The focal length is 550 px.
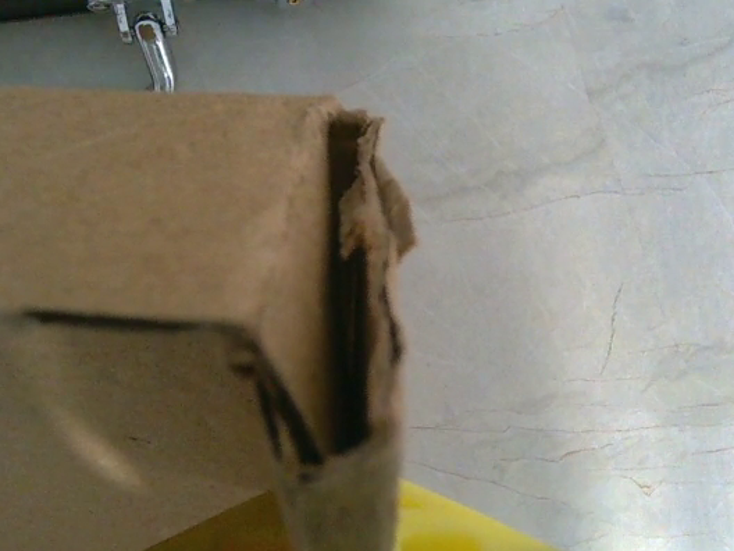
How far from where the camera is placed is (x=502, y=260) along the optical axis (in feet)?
0.821

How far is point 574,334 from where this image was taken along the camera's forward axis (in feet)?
0.864

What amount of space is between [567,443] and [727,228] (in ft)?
0.422

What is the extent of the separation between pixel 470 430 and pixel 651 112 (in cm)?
16.7

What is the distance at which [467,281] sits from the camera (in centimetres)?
24.9

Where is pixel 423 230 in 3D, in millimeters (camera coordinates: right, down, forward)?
(24, -19, 241)

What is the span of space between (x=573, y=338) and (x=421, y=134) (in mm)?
121

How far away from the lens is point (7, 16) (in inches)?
7.05

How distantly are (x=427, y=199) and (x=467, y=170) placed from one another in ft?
0.071

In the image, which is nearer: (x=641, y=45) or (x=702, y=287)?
(x=641, y=45)

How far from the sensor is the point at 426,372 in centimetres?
25.1

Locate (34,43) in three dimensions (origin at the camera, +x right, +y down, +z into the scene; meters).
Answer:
(-0.124, -0.086, 0.198)

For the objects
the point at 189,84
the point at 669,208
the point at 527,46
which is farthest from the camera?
the point at 669,208

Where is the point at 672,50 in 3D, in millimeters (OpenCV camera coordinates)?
(135, -99, 251)

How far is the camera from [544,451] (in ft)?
0.887

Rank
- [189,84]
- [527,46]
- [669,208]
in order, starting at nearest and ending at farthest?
[189,84]
[527,46]
[669,208]

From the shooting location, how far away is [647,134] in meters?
0.255

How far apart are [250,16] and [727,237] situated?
0.241 m

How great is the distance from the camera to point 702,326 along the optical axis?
277mm

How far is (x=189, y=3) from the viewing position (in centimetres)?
20.8

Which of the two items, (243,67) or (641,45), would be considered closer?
(243,67)

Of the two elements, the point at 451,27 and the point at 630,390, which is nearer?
the point at 451,27

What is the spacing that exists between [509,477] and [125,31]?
0.825ft
